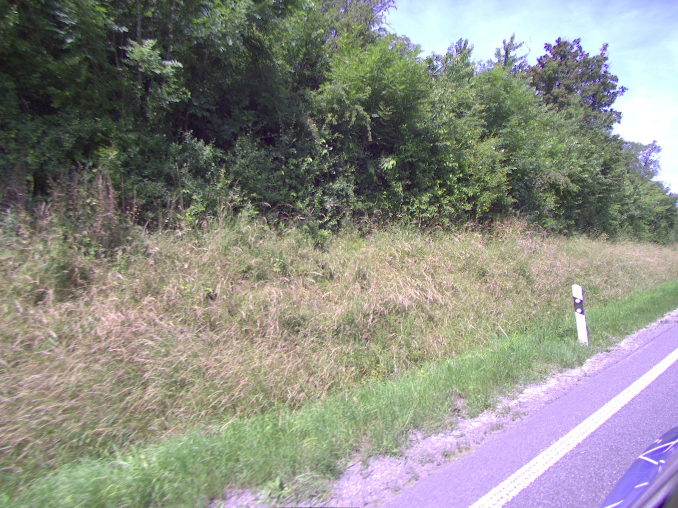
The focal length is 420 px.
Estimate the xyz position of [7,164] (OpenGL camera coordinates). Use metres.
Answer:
(-4.32, 1.13, -5.23)

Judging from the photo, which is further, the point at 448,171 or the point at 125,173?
the point at 448,171

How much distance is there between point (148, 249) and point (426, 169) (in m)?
8.43

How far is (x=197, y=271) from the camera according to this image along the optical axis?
19.2 feet

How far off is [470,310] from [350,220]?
10.7ft

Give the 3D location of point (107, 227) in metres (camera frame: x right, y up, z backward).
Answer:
(-3.10, 0.34, -5.45)

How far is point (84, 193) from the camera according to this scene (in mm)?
5708

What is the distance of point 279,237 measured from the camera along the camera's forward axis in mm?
8037

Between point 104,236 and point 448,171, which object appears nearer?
point 104,236

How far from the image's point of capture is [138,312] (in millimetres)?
4674

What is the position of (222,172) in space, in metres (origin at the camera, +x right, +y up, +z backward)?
(-2.21, 1.49, -7.84)

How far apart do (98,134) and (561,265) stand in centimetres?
1374

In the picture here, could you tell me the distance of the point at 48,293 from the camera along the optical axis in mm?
4404

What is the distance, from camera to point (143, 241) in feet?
18.1

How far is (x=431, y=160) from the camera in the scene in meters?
11.9

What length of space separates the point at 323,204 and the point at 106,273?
5.00 metres

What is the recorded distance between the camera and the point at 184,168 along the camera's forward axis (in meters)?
7.24

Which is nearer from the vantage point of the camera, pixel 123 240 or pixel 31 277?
pixel 31 277

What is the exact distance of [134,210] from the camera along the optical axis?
21.6ft

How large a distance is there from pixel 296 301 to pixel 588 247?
15.8 meters

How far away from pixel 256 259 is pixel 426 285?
3.32m

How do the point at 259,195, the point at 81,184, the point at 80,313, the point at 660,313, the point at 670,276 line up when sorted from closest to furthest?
1. the point at 80,313
2. the point at 81,184
3. the point at 259,195
4. the point at 660,313
5. the point at 670,276

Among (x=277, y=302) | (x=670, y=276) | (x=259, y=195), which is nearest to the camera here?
(x=277, y=302)
